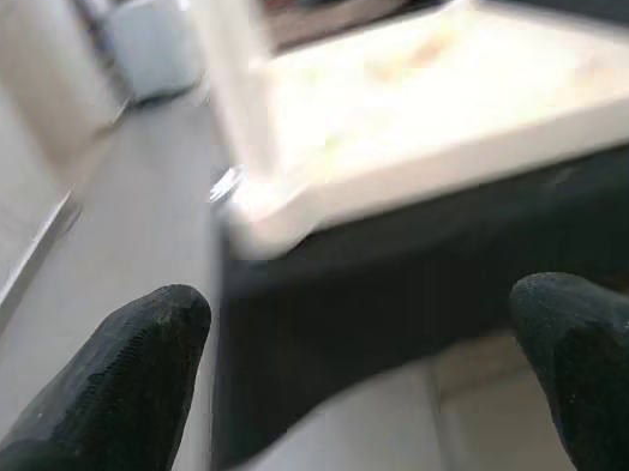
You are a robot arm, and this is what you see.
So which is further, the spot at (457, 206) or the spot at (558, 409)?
The spot at (457, 206) is further.
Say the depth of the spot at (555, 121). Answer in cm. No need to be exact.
It's about 33 cm away.
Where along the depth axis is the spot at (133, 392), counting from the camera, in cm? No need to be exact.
Around 7 cm.
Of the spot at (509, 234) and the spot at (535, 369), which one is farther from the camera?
The spot at (509, 234) is further.
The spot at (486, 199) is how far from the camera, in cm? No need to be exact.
About 33 cm from the camera.
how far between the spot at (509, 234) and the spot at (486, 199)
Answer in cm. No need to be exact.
Straight line: 3 cm.
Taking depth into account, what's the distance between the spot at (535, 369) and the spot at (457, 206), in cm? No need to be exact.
~25 cm
